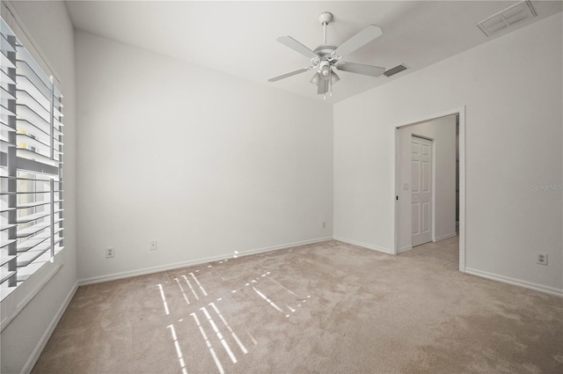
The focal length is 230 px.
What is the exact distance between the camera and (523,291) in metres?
2.38

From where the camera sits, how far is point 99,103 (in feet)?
8.55

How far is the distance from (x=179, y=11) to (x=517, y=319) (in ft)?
13.2

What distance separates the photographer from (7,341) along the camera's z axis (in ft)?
3.75

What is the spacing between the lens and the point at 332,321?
1868 millimetres

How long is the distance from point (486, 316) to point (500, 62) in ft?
8.77

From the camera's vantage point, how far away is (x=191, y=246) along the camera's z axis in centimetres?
316

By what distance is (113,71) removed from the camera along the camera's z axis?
268cm

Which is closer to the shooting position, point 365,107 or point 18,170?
point 18,170

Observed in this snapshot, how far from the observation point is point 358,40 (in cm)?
188

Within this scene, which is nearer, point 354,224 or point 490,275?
point 490,275

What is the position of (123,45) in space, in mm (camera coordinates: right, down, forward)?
(-1858, -1667, 2744)

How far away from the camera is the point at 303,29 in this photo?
97.5 inches

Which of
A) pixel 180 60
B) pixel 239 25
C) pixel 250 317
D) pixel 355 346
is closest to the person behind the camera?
pixel 355 346

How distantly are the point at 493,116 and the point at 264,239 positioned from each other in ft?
11.1

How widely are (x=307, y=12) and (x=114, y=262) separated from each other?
3372mm

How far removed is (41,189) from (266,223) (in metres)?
2.69

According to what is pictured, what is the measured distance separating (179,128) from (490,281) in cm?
416

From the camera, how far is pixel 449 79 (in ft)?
9.99

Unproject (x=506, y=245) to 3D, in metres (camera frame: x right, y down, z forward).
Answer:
(2.52, 0.66, 2.62)

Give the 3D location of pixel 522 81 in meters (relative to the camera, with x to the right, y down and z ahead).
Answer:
(2.57, -1.12, 2.48)

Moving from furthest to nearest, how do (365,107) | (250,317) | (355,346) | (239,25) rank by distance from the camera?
(365,107) > (239,25) > (250,317) > (355,346)

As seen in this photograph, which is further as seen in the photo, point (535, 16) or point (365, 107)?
point (365, 107)
